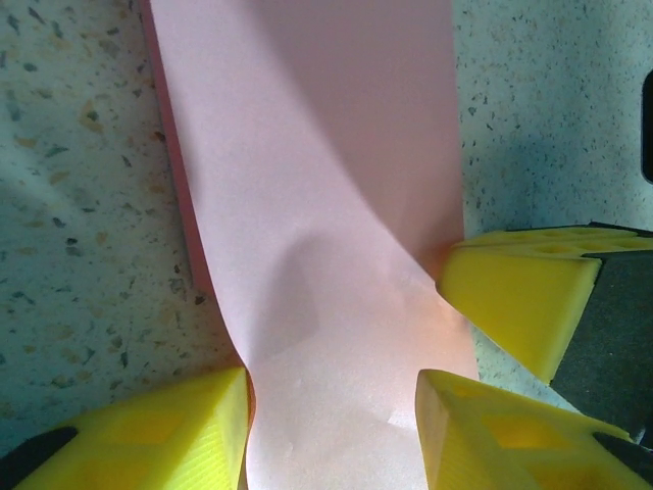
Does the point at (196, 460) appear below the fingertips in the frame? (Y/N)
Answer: Y
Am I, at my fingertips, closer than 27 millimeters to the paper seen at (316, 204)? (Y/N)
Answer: N
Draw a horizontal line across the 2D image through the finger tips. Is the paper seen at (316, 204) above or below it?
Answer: above
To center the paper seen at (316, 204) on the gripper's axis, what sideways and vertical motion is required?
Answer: 5 millimeters left and 33 millimeters up
